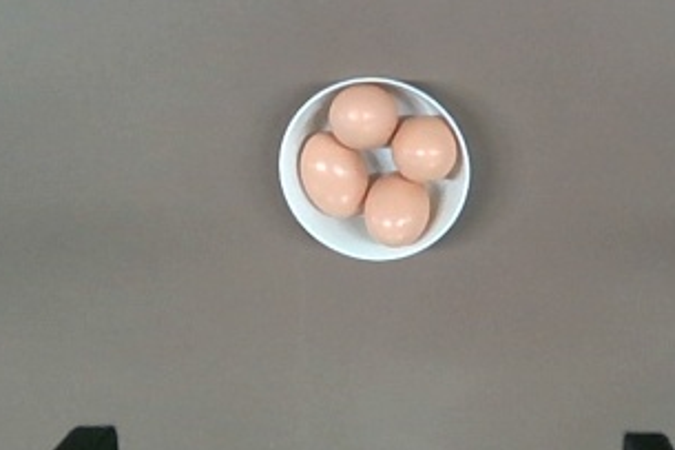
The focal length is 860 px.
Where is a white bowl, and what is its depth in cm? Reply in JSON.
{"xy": [348, 236], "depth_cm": 55.6}
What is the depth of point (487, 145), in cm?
57.2
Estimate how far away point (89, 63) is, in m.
0.572
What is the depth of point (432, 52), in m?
0.557
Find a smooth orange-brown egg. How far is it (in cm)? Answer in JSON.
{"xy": [364, 111], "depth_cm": 51.8}
